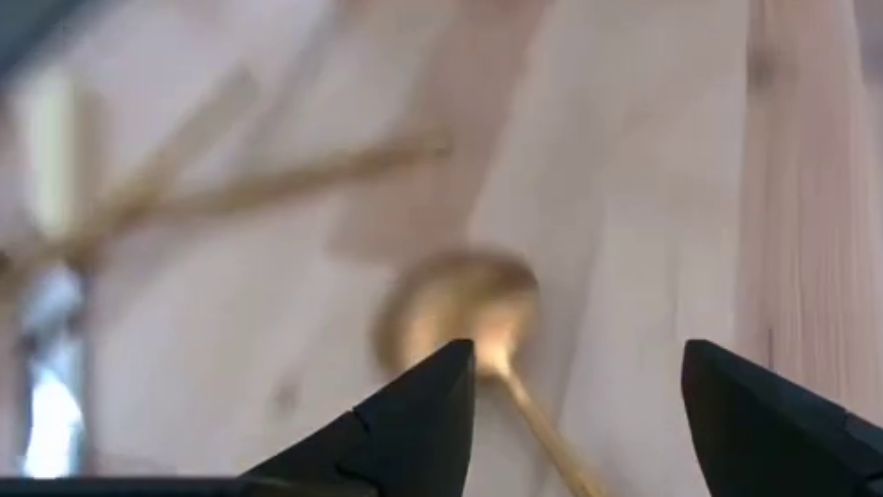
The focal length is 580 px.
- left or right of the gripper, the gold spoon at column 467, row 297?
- left
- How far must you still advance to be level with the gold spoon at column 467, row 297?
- approx. 0.071 m
